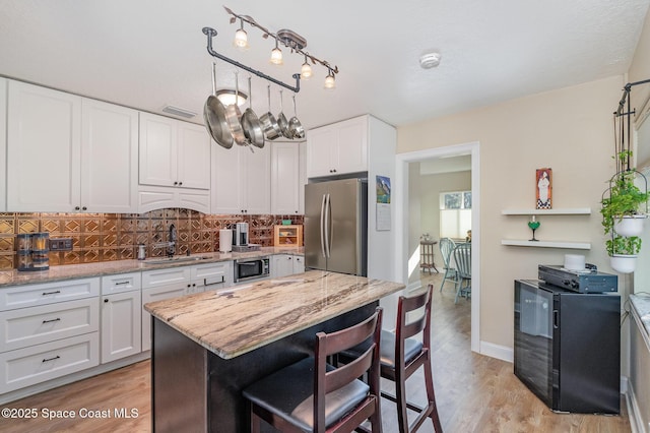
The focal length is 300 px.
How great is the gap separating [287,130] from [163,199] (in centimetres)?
191

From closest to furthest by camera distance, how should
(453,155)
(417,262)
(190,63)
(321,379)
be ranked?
(321,379) → (190,63) → (453,155) → (417,262)

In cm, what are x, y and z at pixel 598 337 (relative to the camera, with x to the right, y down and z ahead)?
(189, 84, 208)

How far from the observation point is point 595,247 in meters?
2.43

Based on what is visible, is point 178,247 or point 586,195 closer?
point 586,195

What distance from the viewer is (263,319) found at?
132 cm

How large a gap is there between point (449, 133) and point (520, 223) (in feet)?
3.78

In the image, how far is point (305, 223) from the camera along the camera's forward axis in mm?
3594

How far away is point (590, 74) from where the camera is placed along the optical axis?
235cm

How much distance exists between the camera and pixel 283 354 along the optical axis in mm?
1582

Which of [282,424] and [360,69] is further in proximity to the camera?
[360,69]

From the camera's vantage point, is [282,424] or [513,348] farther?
[513,348]

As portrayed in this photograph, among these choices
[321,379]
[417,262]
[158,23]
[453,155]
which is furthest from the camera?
[417,262]

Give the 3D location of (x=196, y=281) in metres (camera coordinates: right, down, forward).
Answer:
(-1.33, 0.67, 3.12)

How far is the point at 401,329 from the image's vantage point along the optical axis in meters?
1.51

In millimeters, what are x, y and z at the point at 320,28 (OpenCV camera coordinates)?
(-27, -1115, 1790)

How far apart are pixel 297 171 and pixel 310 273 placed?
2.14 m

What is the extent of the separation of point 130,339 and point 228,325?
82.7 inches

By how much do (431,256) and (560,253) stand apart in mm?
4956

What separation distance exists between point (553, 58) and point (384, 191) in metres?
1.80

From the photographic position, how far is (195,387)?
4.17ft

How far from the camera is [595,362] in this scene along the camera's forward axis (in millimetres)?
2082

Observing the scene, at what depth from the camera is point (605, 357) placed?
207 centimetres
